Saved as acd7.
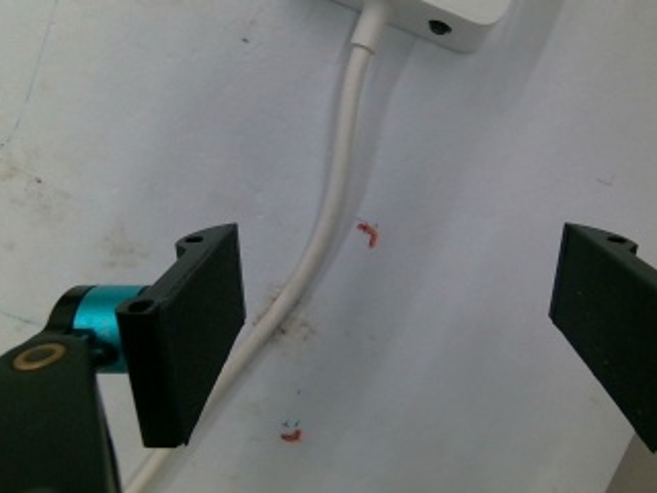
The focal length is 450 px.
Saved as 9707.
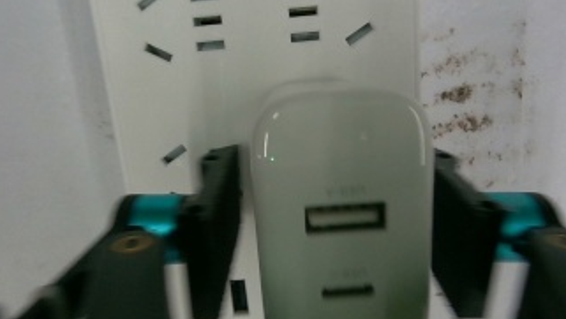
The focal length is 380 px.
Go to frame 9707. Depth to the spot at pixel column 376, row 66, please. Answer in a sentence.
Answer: The spot at pixel column 376, row 66 sits about 0.102 meters away.
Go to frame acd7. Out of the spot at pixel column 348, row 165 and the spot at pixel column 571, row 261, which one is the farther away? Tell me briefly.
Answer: The spot at pixel column 348, row 165 is further away.
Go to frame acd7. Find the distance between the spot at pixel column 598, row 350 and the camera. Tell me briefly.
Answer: It's roughly 0.090 meters from the lens.
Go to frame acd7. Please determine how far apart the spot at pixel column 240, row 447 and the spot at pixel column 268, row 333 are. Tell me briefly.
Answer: Looks like 0.055 meters.
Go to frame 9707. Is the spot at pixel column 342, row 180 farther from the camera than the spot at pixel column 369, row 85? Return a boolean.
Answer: False
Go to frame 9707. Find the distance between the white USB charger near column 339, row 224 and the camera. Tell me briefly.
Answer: Its depth is about 0.074 meters.
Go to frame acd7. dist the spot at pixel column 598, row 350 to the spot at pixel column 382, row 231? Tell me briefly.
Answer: Close to 0.107 meters.
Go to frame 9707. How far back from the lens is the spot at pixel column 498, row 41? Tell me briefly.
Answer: Approximately 0.126 meters.
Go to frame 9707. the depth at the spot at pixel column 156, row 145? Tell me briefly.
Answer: Approximately 0.109 meters.
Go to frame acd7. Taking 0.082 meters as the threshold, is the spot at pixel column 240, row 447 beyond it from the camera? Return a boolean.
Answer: True
